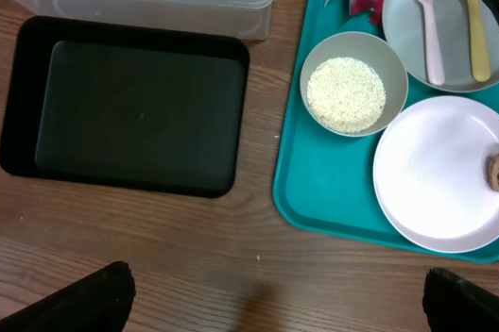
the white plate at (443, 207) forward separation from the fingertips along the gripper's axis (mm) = 247
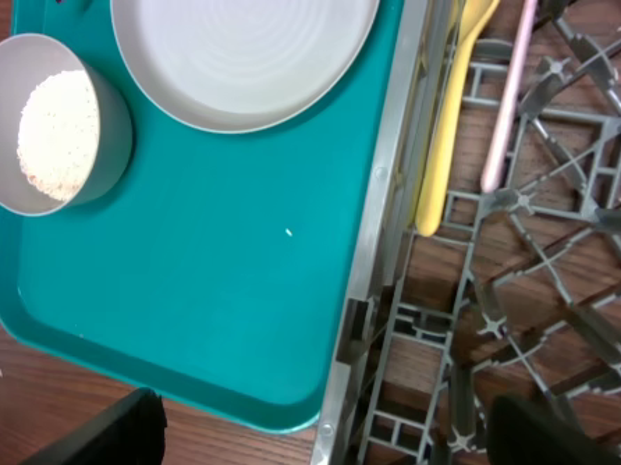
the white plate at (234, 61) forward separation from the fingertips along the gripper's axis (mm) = 254
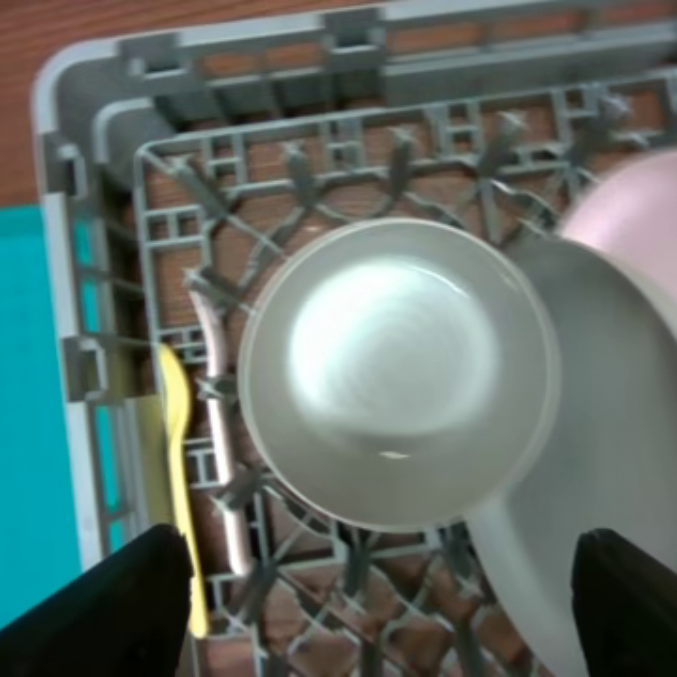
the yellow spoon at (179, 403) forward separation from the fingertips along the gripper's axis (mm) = 212
